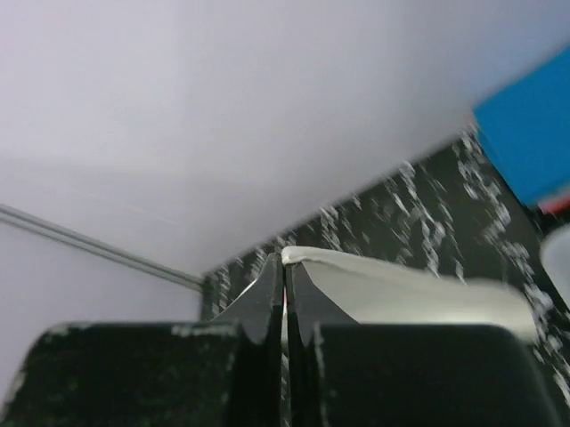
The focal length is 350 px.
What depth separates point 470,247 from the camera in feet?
1.964

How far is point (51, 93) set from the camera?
22.75 inches

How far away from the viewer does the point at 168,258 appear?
1.037m

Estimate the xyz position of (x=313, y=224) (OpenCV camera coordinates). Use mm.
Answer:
(63, 19, 896)

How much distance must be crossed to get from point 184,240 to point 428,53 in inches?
28.84

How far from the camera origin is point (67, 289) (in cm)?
85.9

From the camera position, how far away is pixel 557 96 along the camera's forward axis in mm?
525

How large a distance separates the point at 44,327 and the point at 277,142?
0.678 metres

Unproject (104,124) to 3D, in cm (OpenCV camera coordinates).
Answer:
(-33.7, -17.1, 63.4)

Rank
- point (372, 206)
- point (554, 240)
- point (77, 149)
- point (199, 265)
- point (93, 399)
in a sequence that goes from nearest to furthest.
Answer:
point (93, 399) < point (554, 240) < point (77, 149) < point (372, 206) < point (199, 265)

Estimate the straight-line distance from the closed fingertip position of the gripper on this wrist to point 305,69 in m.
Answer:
0.500

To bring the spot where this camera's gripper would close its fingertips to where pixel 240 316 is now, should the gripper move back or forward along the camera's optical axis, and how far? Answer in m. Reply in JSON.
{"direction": "back", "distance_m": 0.066}

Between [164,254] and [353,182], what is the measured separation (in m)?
0.587

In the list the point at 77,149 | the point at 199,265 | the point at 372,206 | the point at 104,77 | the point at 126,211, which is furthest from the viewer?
the point at 199,265

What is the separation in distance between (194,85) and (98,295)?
635 mm

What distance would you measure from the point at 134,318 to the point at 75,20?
0.738m

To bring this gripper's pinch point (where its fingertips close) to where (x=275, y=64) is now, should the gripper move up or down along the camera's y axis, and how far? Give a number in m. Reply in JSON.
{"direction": "up", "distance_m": 0.267}

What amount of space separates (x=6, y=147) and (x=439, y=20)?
2.623ft

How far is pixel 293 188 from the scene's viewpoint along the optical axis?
0.814 meters

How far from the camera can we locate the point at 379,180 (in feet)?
2.638

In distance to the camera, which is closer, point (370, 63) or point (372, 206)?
point (370, 63)

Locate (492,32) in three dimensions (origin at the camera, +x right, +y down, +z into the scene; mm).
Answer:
(320, -290, 540)

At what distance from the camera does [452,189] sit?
66.8 centimetres

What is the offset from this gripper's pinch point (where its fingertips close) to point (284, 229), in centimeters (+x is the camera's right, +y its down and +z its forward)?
(-0.9, 1.2, 80.0)

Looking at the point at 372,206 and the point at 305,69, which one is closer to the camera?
the point at 305,69

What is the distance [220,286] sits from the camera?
105.7 centimetres

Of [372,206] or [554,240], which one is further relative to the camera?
[372,206]
